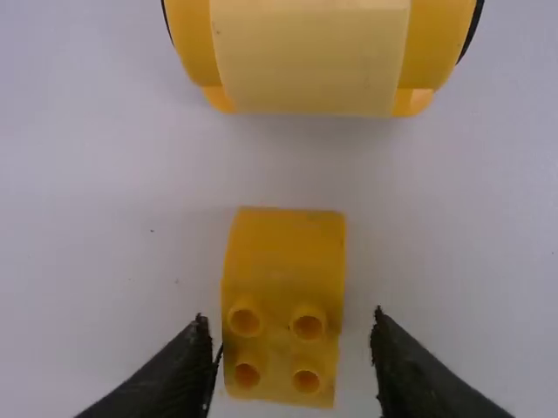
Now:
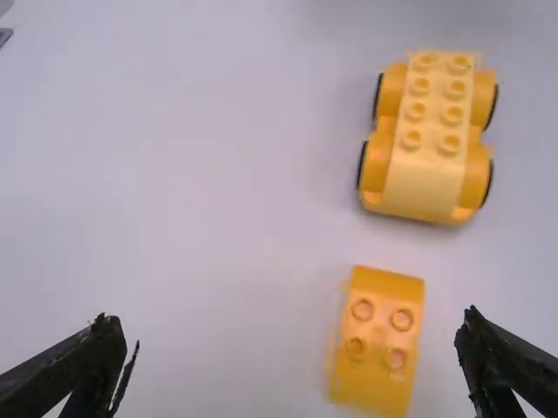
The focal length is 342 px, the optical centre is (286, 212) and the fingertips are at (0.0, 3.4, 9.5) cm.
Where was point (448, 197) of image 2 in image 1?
[380, 68]
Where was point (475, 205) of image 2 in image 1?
[440, 77]
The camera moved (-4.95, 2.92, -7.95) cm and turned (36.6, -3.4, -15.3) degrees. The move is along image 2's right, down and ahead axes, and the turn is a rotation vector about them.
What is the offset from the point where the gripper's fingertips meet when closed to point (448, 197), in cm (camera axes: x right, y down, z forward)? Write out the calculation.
Same point in image 1: (380, 68)
Lens distortion: small
Corrected for the turn = (380, 68) rotated by (-36.6, 3.4, 15.3) degrees = (404, 325)
Parallax in y = 325 - 197 = 128 px
Pixels from centre = 325 - 212 = 113 px
Depth = (focal length * move down - pixels from centre * move ahead) / parallax = (342 * 2.92 - 113 * (-7.95)) / 128 = (998.64 - (-898.35)) / 128 = 1896.99 / 128 = 14.8 cm
Right of the camera = (x - centre x) * depth / focal length = (448 - 286) * 14.8 / 342 = 7.0 cm
Down from the camera = (y - centre y) * depth / focal length = (197 - 212) * 14.8 / 342 = -0.6 cm
From the fingertips = (right, down, depth) - fingertips = (7.0, -0.6, 14.8) - (0.0, 3.4, 9.5) = (7.0, -4.0, 5.3) cm
Is that point where the fingertips would close? no
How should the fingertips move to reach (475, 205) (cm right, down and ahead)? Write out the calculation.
Same point in image 1: (440, 77)
Lens distortion: small
Corrected for the turn = (440, 77) rotated by (-36.6, 3.4, 15.3) degrees = (466, 351)
Parallax in y = 351 - 205 = 146 px
Pixels from centre = 351 - 212 = 139 px
Depth = (focal length * move down - pixels from centre * move ahead) / parallax = (342 * 2.92 - 139 * (-7.95)) / 146 = (998.64 - (-1105.05)) / 146 = 2103.69 / 146 = 14.4 cm
Right of the camera = (x - centre x) * depth / focal length = (475 - 286) * 14.4 / 342 = 8.0 cm
Down from the camera = (y - centre y) * depth / focal length = (205 - 212) * 14.4 / 342 = -0.3 cm
From the fingertips = (right, down, depth) - fingertips = (8.0, -0.3, 14.4) - (0.0, 3.4, 9.5) = (8.0, -3.7, 4.9) cm
Is that point where the fingertips would close? no
